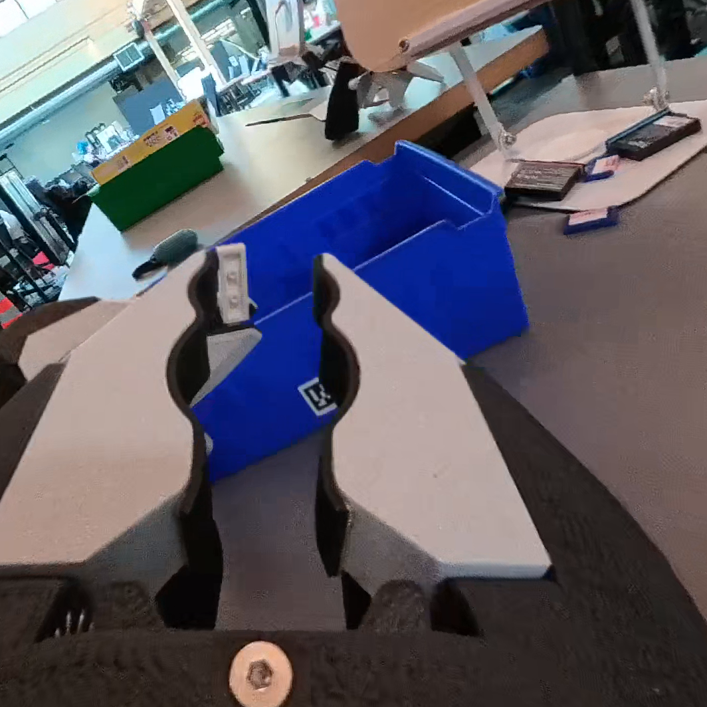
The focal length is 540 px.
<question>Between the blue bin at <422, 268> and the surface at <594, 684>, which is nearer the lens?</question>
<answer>surface at <594, 684></answer>
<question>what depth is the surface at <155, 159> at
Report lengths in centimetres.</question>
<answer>99.5</answer>
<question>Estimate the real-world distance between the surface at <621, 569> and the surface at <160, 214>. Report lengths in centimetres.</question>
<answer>104.1</answer>
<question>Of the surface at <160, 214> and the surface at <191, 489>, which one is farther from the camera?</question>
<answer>surface at <160, 214></answer>
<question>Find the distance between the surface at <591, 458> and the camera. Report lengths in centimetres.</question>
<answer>28.4</answer>
